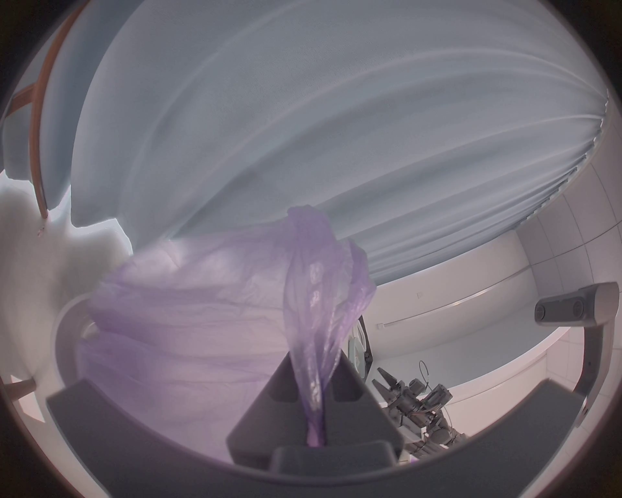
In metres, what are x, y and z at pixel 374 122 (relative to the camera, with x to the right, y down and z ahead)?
(0.104, -0.208, 0.222)

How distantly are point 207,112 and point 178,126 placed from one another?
0.05 metres

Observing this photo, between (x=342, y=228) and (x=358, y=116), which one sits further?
(x=342, y=228)

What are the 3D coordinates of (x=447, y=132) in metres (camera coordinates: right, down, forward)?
(0.237, -0.203, 0.202)

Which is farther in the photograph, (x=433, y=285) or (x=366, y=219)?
(x=433, y=285)

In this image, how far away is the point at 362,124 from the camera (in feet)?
0.74

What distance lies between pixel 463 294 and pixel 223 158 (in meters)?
2.65

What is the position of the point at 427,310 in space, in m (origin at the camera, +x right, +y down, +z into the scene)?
(1.507, 0.783, 1.836)

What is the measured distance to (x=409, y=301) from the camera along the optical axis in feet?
6.39

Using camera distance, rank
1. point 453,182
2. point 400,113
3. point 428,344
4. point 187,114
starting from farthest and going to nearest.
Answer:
point 428,344
point 453,182
point 400,113
point 187,114

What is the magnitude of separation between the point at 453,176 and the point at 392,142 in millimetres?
262

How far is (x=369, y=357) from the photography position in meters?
1.89

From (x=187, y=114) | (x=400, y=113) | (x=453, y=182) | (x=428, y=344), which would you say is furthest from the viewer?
(x=428, y=344)

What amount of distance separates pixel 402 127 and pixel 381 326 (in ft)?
7.65

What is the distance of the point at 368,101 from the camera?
207 mm

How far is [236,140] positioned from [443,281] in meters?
2.51

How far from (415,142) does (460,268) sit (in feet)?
7.85

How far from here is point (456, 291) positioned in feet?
5.63

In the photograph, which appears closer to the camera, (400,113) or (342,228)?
(400,113)

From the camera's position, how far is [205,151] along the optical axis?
182mm

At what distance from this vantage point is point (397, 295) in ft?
6.62

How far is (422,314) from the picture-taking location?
1.85 m

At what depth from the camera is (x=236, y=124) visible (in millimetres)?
161
